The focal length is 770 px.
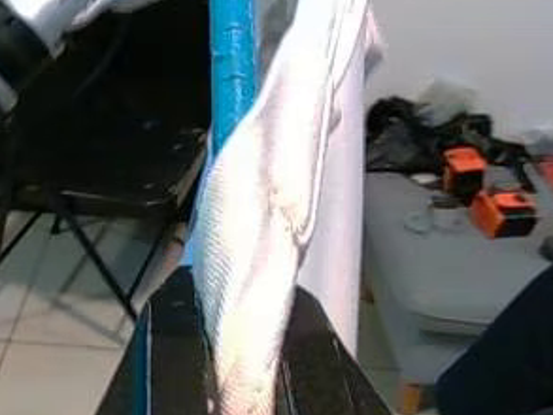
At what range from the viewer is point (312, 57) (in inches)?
4.48

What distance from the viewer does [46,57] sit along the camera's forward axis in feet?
1.46

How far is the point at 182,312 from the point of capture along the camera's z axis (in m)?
0.08

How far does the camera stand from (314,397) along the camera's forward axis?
0.252ft

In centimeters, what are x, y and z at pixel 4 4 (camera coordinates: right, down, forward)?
(-15.9, -11.9, 42.6)

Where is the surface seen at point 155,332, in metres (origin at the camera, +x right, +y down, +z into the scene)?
(-0.013, 0.013, 0.079)

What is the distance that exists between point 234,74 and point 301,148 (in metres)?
0.01

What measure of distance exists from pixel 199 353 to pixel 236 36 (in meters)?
0.06

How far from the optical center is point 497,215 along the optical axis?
125.1cm

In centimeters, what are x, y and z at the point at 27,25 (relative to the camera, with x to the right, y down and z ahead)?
(-14.5, -10.7, 42.7)

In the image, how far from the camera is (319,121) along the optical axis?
3.77 inches

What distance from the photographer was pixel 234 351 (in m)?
0.08

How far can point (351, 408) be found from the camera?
77 mm

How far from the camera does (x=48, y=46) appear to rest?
0.44 metres
